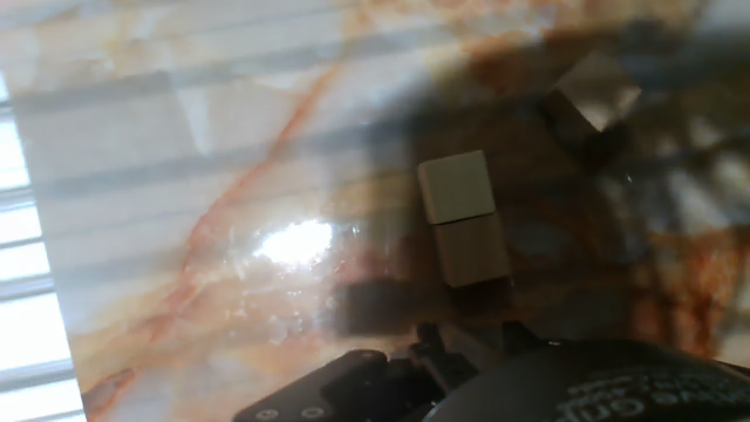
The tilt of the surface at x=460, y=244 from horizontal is 4°.
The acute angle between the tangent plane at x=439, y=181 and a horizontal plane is 3°.
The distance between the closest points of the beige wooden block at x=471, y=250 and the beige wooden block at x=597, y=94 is 60 millimetres.
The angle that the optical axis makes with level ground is 88°.
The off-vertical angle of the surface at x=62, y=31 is 90°.
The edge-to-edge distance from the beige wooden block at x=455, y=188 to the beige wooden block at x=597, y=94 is 46 millimetres.
